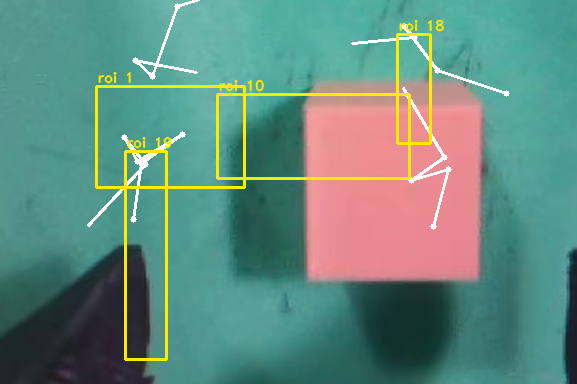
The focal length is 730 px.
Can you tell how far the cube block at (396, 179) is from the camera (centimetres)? 12
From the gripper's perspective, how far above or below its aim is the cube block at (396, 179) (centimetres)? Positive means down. -1
